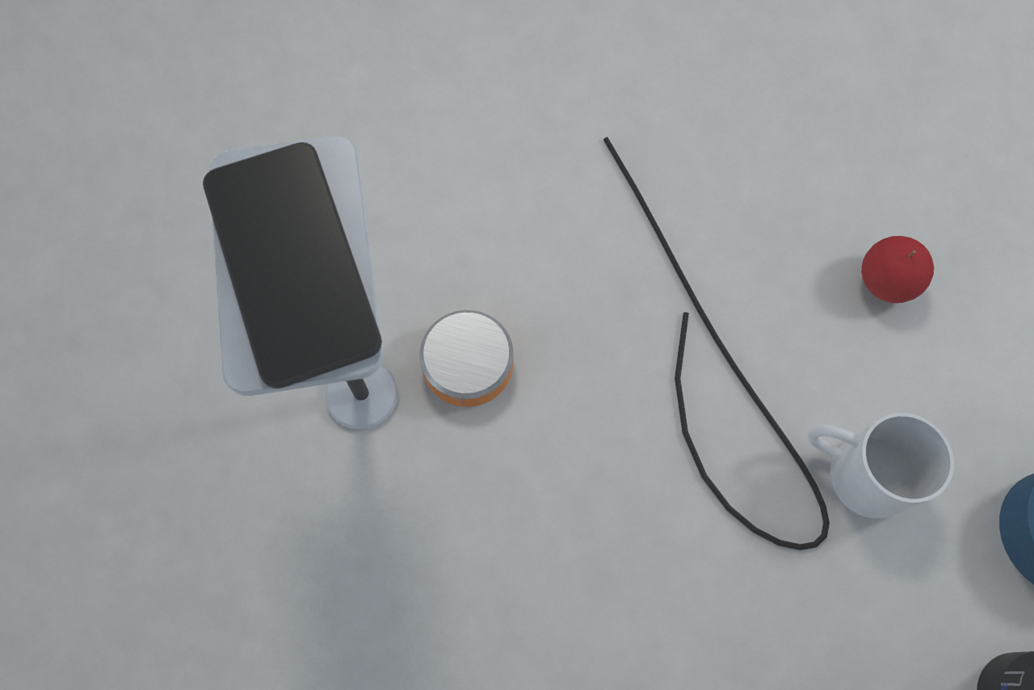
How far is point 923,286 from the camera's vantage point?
0.860 meters

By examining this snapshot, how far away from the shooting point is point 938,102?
978mm

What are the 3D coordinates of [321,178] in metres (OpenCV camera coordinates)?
(-0.123, -0.104, 0.589)

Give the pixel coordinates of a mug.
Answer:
(891, 459)

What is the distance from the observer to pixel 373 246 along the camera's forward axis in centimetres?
91.5

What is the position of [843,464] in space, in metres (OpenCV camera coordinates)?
(0.283, 0.103, 0.811)

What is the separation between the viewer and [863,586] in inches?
31.97

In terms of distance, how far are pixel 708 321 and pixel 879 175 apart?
246mm

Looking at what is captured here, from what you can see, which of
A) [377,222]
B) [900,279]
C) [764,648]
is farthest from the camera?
[377,222]

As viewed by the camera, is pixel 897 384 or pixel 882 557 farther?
pixel 897 384

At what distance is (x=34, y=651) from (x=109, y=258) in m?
0.362

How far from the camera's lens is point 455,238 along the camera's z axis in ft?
3.015

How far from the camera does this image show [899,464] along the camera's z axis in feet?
2.769

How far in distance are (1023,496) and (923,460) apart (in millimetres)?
86

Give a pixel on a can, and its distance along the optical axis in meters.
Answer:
(467, 358), 0.841 meters

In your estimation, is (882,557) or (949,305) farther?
(949,305)

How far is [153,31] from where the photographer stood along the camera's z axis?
3.269 ft

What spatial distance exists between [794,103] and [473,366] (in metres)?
0.446

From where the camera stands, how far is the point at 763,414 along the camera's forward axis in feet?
2.819
